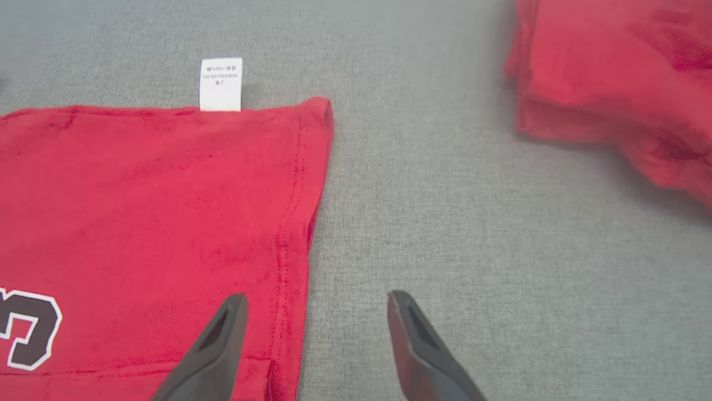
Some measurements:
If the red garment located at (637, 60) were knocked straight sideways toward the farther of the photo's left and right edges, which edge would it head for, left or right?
left
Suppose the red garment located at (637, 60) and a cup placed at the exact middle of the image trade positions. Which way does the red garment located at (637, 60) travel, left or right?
left
